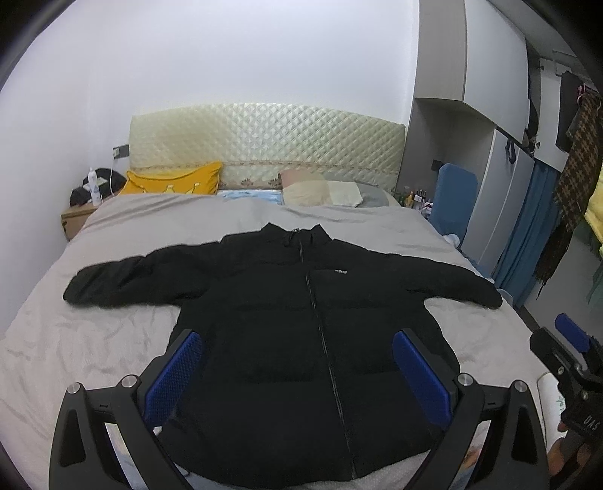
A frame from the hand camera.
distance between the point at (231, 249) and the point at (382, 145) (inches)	46.4
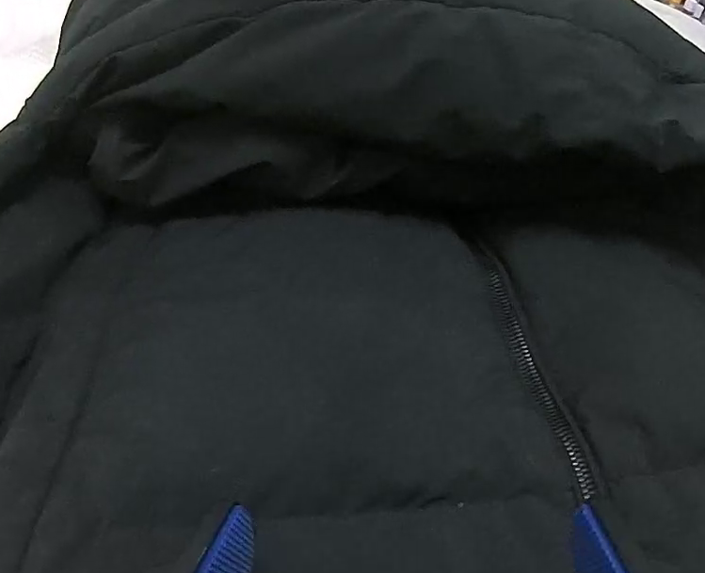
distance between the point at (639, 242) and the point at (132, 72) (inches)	10.8
